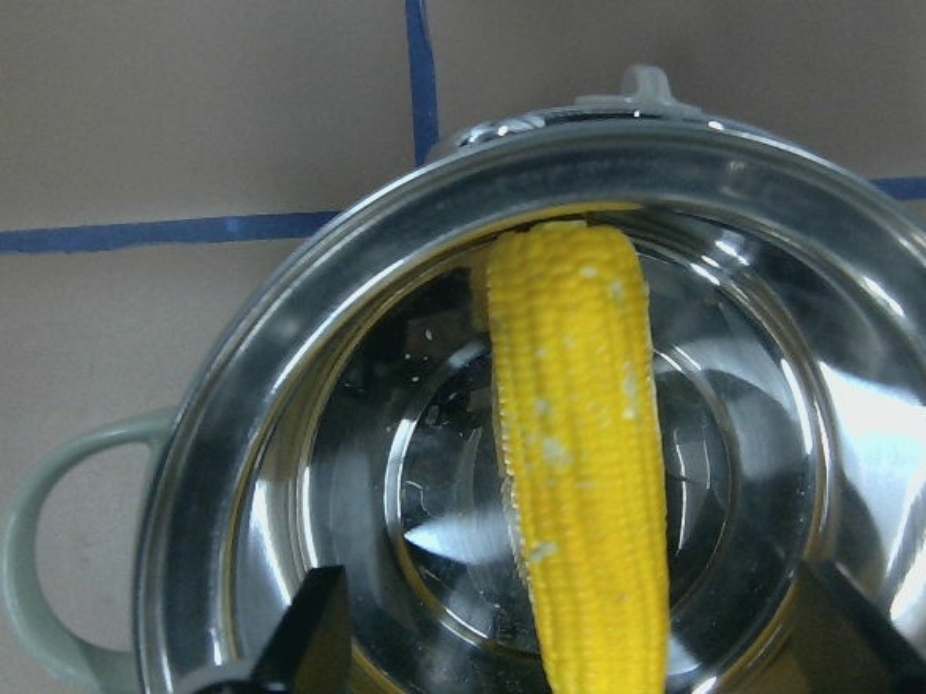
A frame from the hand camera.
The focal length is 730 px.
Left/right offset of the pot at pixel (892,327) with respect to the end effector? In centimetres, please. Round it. right by 10 cm
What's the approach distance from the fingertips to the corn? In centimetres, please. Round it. 6 cm
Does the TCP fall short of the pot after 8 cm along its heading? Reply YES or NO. NO
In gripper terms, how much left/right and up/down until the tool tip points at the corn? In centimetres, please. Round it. right by 1 cm, up by 1 cm
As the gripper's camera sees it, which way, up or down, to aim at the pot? up
